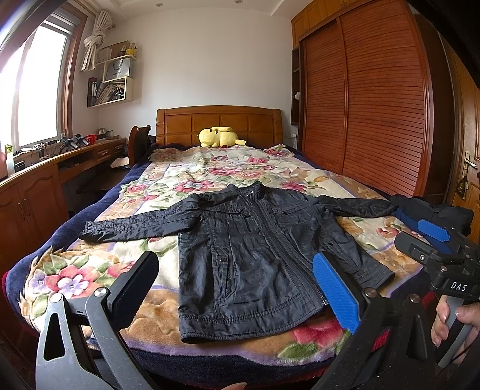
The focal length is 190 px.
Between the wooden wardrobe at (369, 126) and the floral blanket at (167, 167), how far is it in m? About 1.4 m apart.
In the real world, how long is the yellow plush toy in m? Around 0.4 m, longest side.
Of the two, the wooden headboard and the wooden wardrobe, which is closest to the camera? That's the wooden wardrobe.
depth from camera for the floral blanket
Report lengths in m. Its depth is about 1.3 m.
